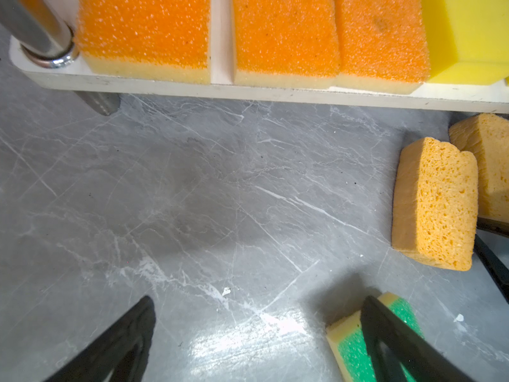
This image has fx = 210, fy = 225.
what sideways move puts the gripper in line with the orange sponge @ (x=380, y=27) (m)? It's 0.088 metres to the right.
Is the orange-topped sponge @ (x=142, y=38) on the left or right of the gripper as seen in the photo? Easy: left.
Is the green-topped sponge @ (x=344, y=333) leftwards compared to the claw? Nope.
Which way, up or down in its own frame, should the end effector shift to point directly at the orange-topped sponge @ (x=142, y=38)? It's up.
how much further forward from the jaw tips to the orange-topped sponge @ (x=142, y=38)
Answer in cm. 8.0 centimetres in the pointing direction.
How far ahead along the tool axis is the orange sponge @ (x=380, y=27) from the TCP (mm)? About 120 millimetres along the axis.
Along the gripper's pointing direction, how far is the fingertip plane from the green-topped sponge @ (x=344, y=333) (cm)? 4.0 centimetres along the approach axis.
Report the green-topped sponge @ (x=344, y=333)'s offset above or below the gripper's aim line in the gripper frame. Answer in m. It's 0.083 metres down.
